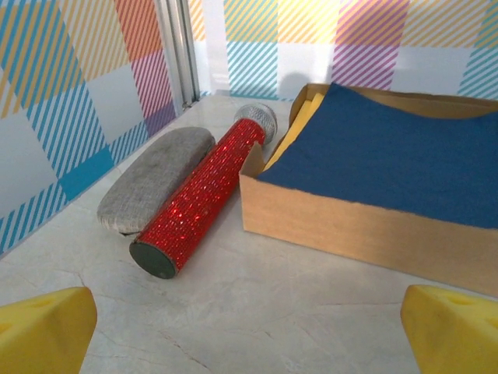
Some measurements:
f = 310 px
Question: fingertips—the red glitter tube located at (204, 195) distance (cm)? Reply in plain English.
Answer: The distance separating the red glitter tube located at (204, 195) from the fingertips is 15.9cm.

Question: What's the distance from the claw tips to the cardboard box located at (366, 226) (cm)? Reply in plain English.
Answer: The cardboard box located at (366, 226) is located 13.5cm from the end effector's fingertips.

